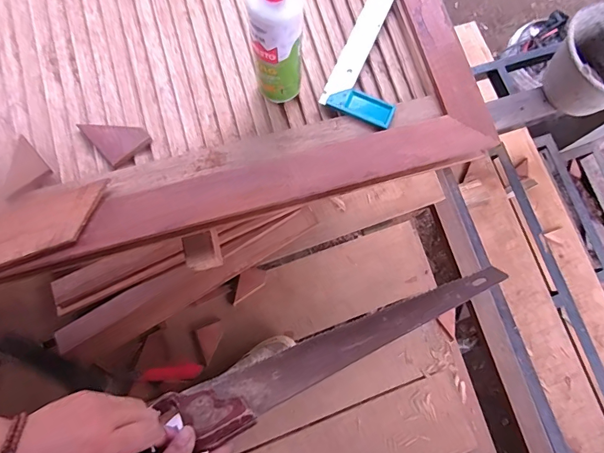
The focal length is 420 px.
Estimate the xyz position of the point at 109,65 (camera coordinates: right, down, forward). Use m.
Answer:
(-0.287, -0.243, 0.634)

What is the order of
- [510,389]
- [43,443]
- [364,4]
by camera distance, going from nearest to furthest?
[43,443] → [364,4] → [510,389]

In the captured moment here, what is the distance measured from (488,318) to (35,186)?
3.508 feet

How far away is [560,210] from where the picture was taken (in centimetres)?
148.9

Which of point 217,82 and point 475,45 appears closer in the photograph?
point 217,82

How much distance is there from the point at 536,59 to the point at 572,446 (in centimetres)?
117.1

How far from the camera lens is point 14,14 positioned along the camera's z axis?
2.103 ft

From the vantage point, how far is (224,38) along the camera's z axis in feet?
2.134

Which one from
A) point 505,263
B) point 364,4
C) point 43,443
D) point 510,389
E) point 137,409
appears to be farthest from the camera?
point 505,263

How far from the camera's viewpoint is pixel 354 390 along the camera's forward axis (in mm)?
1022

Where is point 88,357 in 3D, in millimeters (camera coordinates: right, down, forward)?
(-473, 290, 957)

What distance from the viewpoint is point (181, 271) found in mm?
1024

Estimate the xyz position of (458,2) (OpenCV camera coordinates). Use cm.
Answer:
(75.8, -108.5, 194.4)

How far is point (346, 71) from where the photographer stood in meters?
0.626

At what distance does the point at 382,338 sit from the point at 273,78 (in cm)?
36.7

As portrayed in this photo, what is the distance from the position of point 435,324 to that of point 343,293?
279mm

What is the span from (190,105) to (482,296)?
895 millimetres

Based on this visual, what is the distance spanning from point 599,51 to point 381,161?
0.992 m

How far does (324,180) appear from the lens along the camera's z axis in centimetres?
58.5

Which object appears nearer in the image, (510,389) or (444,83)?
(444,83)

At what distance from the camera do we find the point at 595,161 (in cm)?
174.6

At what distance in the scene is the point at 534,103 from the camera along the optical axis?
116.9cm
